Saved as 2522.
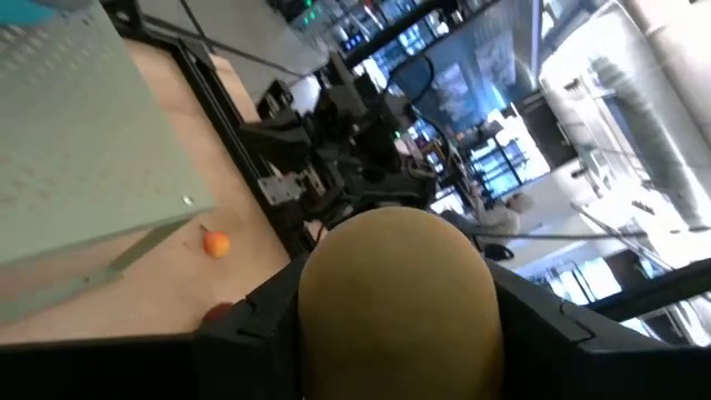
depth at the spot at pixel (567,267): 489.3 centimeters
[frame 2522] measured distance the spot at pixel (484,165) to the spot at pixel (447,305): 533.0 centimeters
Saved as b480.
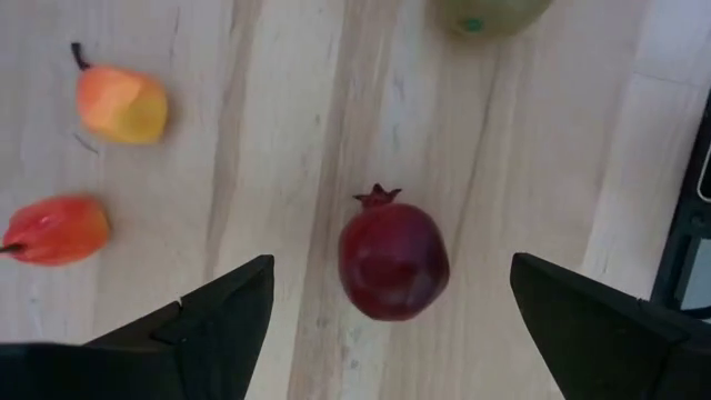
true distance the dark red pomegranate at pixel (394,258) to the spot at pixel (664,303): 16.7 centimeters
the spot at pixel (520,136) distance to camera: 17.3 centimeters
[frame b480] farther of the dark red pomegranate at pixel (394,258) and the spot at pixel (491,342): the spot at pixel (491,342)
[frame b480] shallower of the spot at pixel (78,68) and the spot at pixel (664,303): the spot at pixel (78,68)
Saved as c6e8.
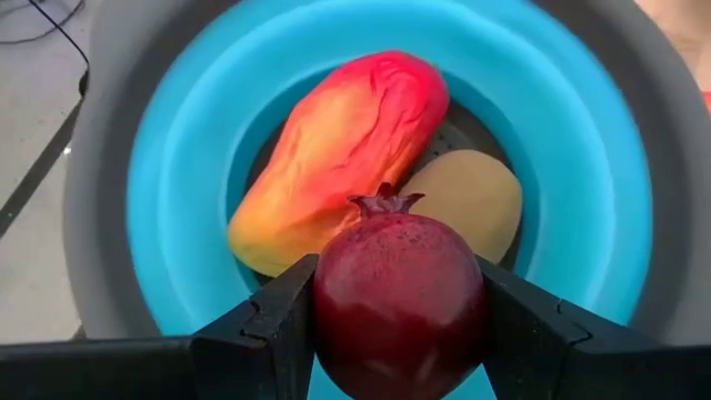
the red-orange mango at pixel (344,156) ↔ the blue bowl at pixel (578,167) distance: 9.1 centimeters
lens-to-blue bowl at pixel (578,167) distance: 13.9 centimeters
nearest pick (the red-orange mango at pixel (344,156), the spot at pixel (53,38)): the red-orange mango at pixel (344,156)
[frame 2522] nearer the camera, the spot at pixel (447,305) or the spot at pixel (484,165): the spot at pixel (447,305)
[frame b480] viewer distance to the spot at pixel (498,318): 18.5 centimeters
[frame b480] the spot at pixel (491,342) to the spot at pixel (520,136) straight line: 10.6 centimeters
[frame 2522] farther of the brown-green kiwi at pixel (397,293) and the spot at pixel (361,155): the spot at pixel (361,155)
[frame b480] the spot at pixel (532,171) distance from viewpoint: 17.5 centimeters
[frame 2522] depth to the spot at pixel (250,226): 59.1 centimeters
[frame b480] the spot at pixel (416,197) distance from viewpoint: 17.2 centimeters
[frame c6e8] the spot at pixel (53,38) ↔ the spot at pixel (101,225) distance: 190.6 centimeters
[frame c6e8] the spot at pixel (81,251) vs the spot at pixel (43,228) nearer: the spot at pixel (81,251)
